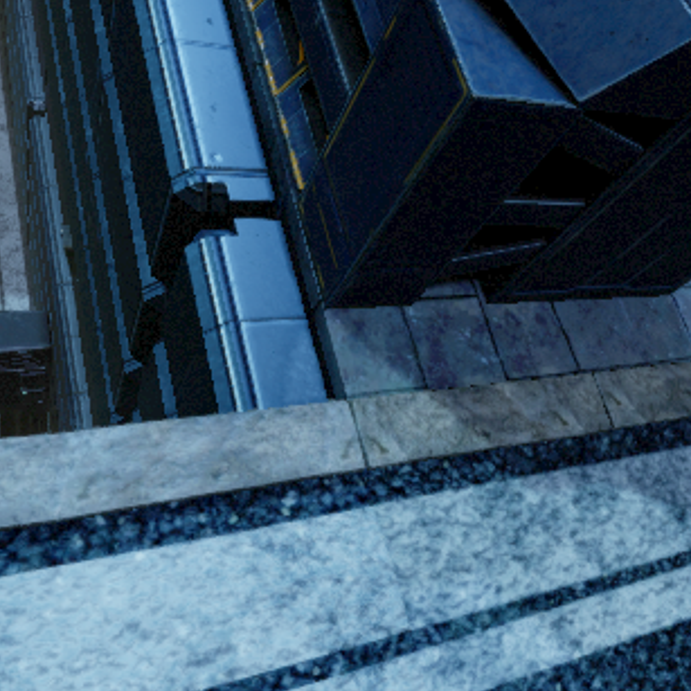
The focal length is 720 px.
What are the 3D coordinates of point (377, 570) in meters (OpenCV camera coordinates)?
(0.12, 0.80, 2.49)

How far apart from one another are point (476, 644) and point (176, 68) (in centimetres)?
281

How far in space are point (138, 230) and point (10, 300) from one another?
12.4 m

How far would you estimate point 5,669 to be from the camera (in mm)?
1973

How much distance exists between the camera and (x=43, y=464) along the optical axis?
224cm

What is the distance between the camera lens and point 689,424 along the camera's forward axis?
11.3 ft

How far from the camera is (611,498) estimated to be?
303 cm

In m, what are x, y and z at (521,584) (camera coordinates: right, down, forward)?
(0.67, 0.91, 2.67)

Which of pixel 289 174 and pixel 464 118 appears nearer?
pixel 464 118

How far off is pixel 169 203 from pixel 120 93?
48.3 inches

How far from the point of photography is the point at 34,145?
1011 centimetres

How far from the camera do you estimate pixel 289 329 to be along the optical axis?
119 inches

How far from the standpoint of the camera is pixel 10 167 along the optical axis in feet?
54.2

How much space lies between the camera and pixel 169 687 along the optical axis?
2.09 metres

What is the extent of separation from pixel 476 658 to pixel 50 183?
9.16 meters

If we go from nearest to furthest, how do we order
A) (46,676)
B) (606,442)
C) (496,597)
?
(46,676) → (496,597) → (606,442)

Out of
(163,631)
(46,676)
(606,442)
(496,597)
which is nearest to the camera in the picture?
(46,676)

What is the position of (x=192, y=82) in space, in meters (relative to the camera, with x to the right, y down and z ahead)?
(-0.70, -1.21, 3.43)

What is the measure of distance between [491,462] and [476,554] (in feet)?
1.35

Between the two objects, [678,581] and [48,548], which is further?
[678,581]

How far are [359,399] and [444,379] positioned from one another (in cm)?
43

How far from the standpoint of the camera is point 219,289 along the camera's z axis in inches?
118
